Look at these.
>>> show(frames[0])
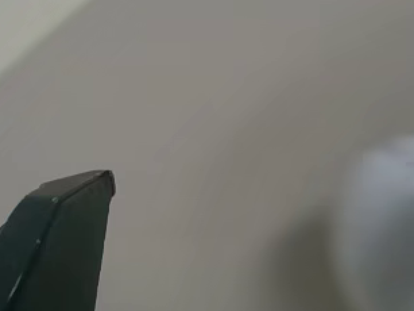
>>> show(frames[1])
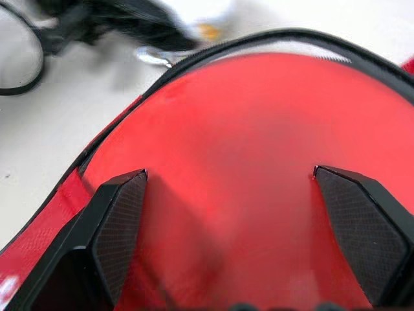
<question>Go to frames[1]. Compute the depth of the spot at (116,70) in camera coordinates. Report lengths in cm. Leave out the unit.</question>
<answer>17.2</answer>
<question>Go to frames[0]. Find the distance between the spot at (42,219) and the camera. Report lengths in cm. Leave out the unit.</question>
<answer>7.3</answer>
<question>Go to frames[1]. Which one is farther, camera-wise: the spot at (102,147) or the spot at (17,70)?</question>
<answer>spot at (17,70)</answer>
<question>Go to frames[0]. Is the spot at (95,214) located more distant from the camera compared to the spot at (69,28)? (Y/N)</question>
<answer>N.</answer>
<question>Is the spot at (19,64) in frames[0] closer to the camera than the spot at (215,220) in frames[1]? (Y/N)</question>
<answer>N.</answer>
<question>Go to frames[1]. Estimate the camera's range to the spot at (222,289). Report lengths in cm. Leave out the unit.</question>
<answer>8.2</answer>
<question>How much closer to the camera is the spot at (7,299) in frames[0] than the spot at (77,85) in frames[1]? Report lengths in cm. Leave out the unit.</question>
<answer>10.9</answer>
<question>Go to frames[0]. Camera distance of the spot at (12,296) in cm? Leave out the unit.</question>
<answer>6.2</answer>
